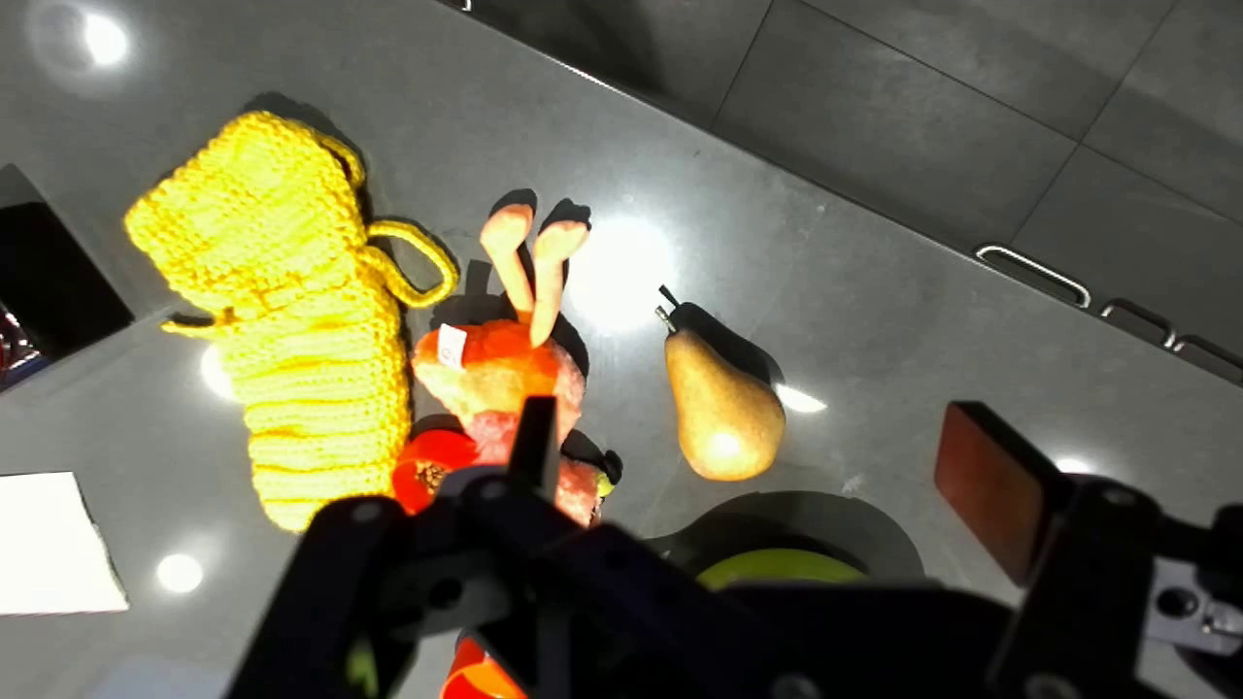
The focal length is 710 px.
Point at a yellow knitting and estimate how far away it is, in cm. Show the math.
Pixel: (310, 369)
Opposite edges: (219, 132), (399, 456)
Apparent size = sqrt((399 - 219)**2 + (456 - 132)**2) = 371 px
Physical size ~ 22.8 cm
Distance = focal length * physical size / apparent size = 710 * 22.8 / 371 = 43.6 cm
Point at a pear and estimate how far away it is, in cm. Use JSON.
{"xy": [723, 412], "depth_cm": 42.1}
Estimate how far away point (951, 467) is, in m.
0.157
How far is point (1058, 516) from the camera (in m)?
0.119
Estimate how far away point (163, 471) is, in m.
0.530
